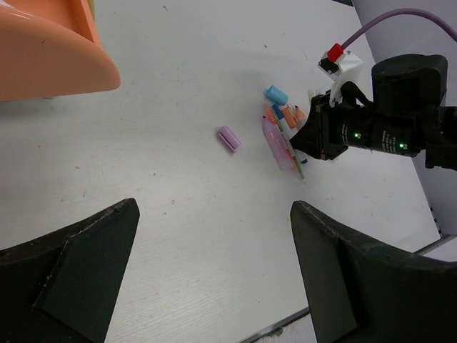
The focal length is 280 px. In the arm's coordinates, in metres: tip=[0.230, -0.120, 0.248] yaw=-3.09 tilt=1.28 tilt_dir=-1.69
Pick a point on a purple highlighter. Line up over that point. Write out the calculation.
Purple highlighter: at (227, 136)
Where the gripper would land: (125, 245)
Offset right in the image ≈ 0.127 m
Offset up in the image ≈ 0.170 m
Image right, in the arm's axes = (cos(yaw), sin(yaw)) = (cos(-3.09), sin(-3.09)) = (-0.999, -0.052)
Image up, in the arm's axes = (-sin(yaw), cos(yaw)) = (0.052, -0.999)
Move = offset right * image right + offset up * image up = 0.127 * (-0.999, -0.052) + 0.170 * (0.052, -0.999) = (-0.118, -0.176) m
Goal = tip + move = (0.230, -0.120) + (-0.118, -0.176) = (0.112, -0.296) m
Length of the move = sqrt((-0.118)^2 + (-0.176)^2) = 0.212 m
Already lined up (within 0.02 m)? 0.212 >= 0.02, so no
